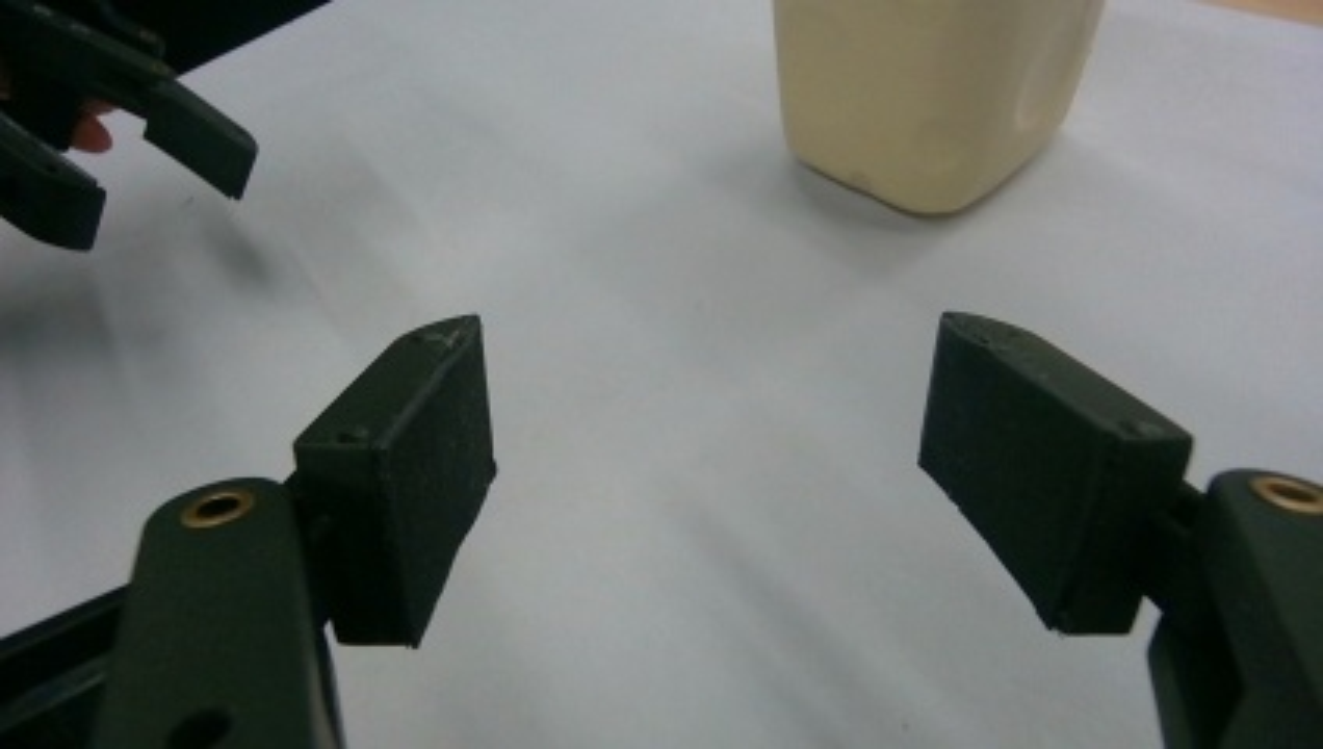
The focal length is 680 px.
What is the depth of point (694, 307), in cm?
23.2
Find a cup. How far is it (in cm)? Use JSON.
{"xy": [934, 95], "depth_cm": 19.3}
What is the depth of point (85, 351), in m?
0.280
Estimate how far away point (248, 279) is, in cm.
28.9
